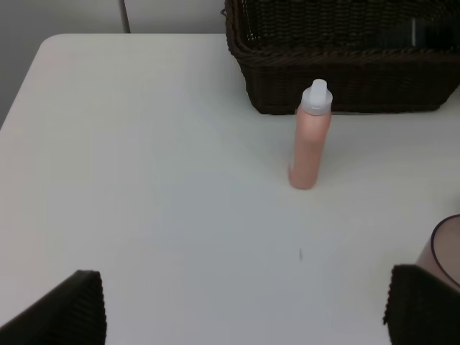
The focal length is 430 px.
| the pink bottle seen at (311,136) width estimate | 2.8 cm |
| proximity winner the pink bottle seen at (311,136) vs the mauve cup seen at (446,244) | the mauve cup |
